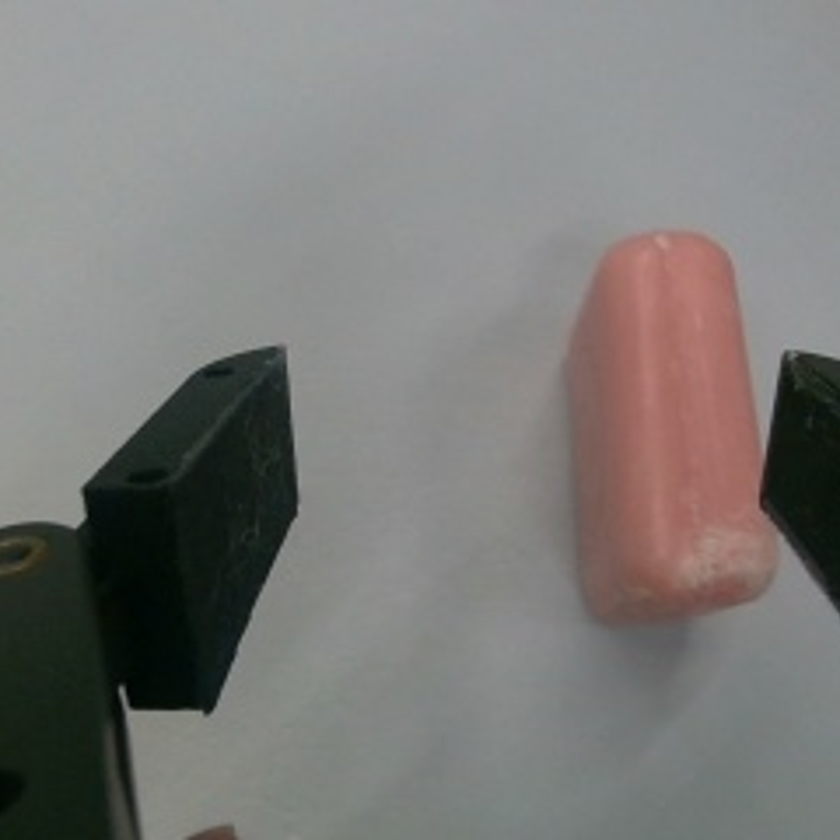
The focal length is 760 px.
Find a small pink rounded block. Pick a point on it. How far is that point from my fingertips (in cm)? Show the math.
Where the fingertips would meet: at (516, 387), depth ≈ 10.8 cm
Small pink rounded block: at (677, 537), depth ≈ 13.6 cm
Ahead = object depth − fingertip depth = 13.6 − 10.8 = 2.8 cm
Right of the fingertips ≈ 3.0 cm
Down from the fingertips ≈ 2.6 cm
Straight-line distance = √(ahead² + right² + down²) = √(2.8² + 3.0² + 2.6²) = 4.9 cm
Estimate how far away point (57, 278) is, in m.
0.207
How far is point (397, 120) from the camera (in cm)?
22.9
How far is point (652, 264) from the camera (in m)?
0.155
